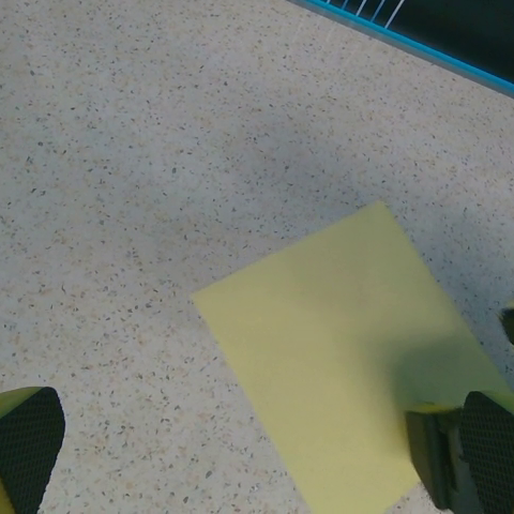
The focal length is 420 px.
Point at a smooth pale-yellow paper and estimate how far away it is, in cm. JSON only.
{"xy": [338, 332], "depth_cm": 31.3}
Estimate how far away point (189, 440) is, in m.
0.260
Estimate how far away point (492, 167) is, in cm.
42.6
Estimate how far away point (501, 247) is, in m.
0.387
